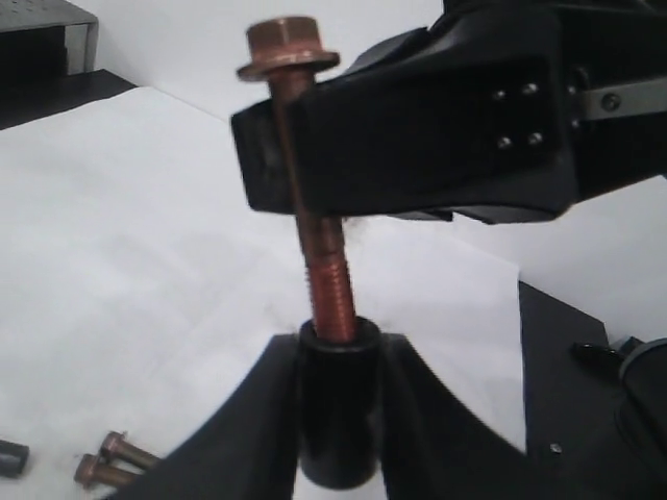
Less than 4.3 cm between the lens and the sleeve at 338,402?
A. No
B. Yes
A. No
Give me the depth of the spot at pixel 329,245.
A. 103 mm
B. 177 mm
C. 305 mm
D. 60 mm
A. 103 mm
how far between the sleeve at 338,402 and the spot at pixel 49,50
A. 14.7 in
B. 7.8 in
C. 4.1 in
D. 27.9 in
D. 27.9 in
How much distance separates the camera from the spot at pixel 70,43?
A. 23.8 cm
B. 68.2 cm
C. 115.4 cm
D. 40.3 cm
B. 68.2 cm
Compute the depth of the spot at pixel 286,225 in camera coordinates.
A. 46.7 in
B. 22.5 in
B. 22.5 in
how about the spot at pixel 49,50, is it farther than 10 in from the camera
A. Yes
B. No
A. Yes
